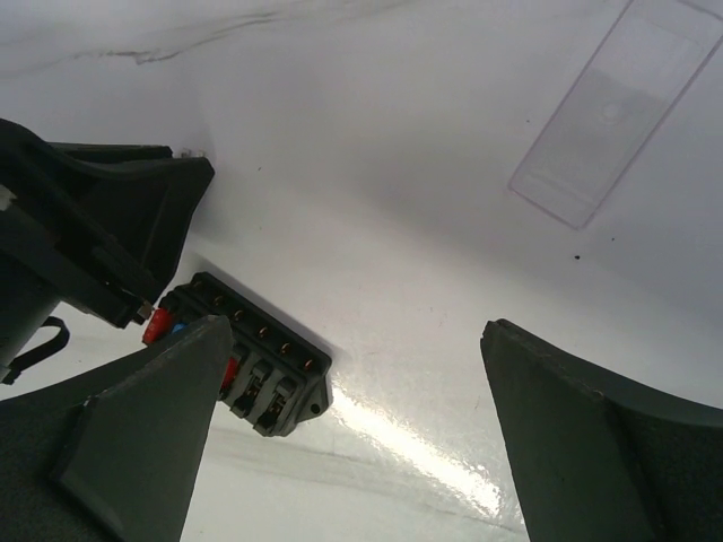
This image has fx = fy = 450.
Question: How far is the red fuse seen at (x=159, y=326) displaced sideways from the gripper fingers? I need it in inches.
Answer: left: 4.0 inches

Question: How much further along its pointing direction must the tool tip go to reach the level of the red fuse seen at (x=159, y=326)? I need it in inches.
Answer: approximately 1.8 inches

